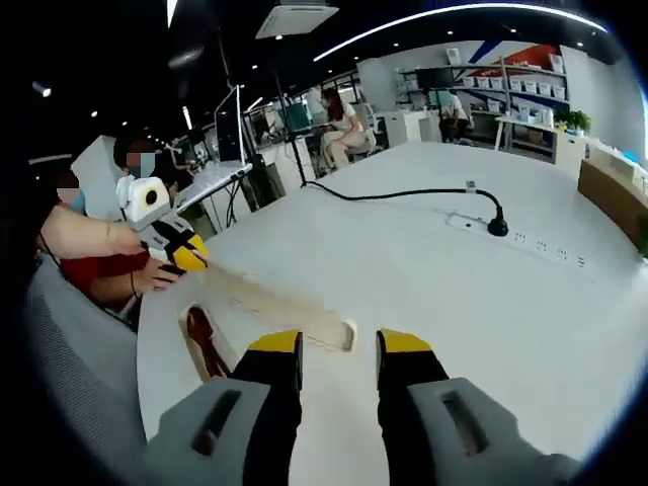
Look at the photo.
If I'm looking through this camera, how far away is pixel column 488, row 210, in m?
0.324 m
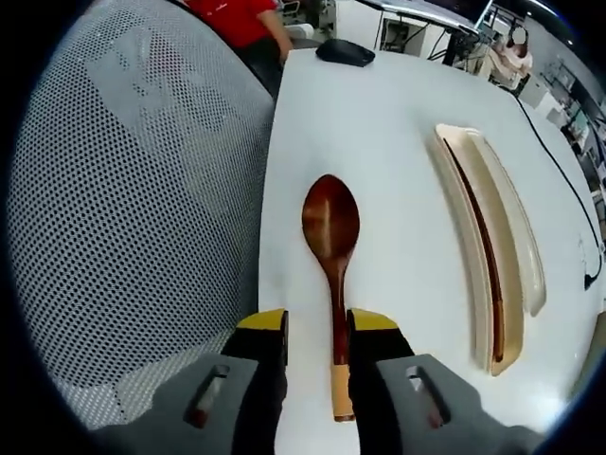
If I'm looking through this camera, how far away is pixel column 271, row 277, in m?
0.137 m
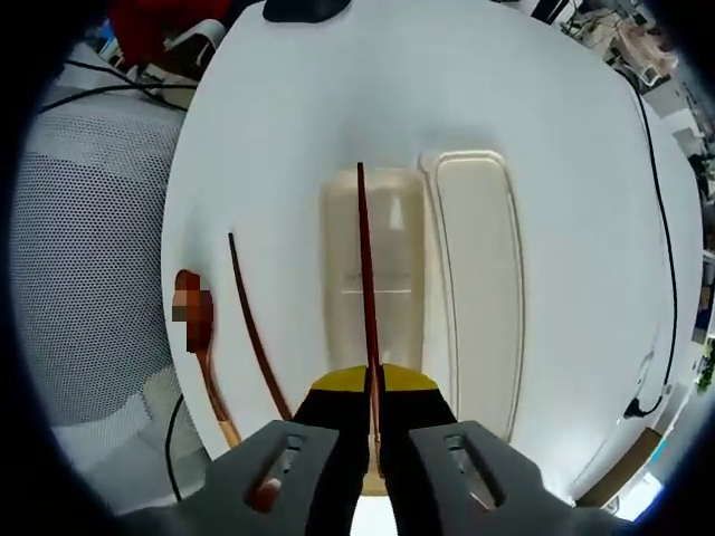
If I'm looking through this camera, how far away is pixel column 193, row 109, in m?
0.139 m
